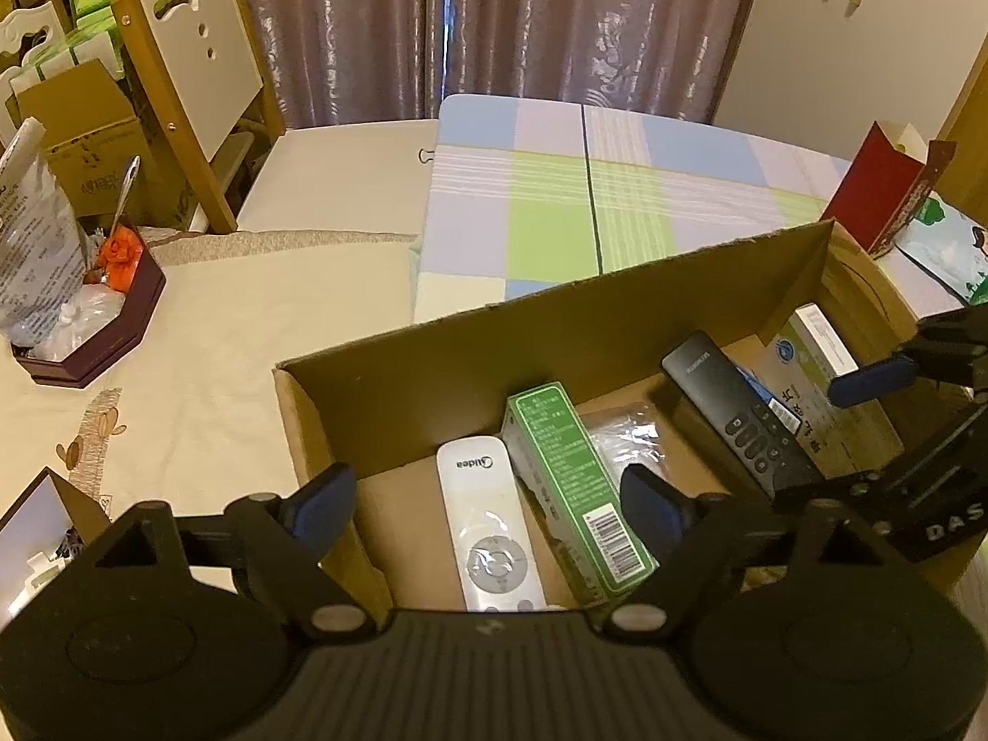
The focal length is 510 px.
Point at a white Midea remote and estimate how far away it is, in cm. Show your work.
Location: (490, 528)
Edges: (451, 535), (524, 518)
Size in pixels = √((524 − 451)² + (535 − 518)²) = 75 px
Actual size ≈ 4.0 cm
Depth = focal length × actual size ÷ size in pixels = 510 × 4.0 ÷ 75 = 27.2 cm
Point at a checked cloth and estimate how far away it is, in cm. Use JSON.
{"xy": [604, 205], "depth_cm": 44.7}
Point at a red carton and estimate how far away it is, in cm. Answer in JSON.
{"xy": [879, 191], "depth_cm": 37.4}
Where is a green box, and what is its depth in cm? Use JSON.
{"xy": [576, 473], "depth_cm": 24.4}
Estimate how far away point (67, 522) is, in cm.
44.3
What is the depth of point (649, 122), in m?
0.55
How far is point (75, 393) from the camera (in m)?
0.59
